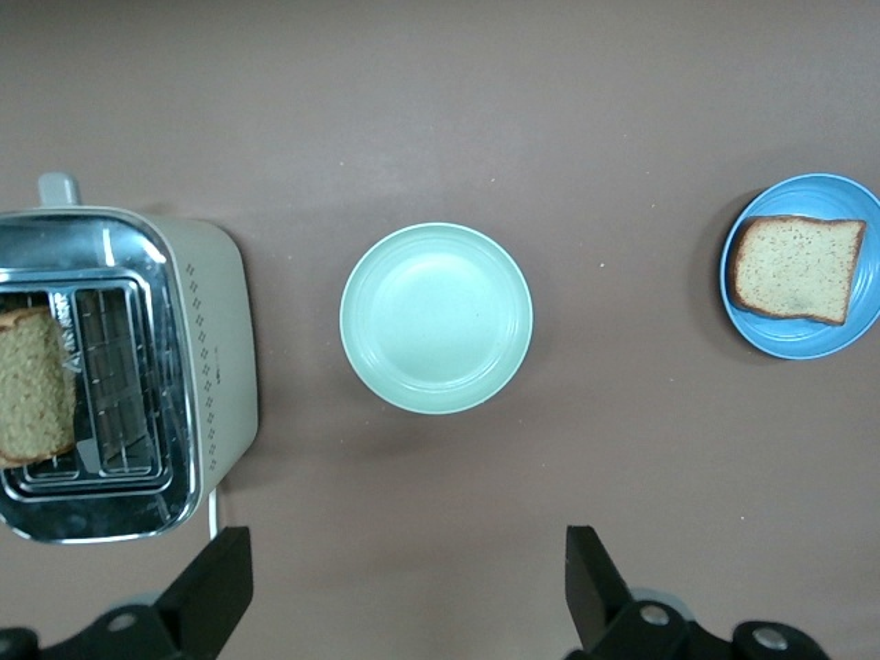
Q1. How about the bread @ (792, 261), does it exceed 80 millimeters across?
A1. Yes

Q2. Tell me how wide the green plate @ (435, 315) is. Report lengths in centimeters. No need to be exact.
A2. 20 centimeters

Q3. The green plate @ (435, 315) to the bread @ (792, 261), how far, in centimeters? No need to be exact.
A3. 38 centimeters

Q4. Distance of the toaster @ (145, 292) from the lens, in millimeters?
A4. 377 millimeters

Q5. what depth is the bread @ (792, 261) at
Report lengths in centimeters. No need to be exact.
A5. 56 centimeters

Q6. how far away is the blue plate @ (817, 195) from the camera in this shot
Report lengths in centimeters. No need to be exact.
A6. 57 centimeters

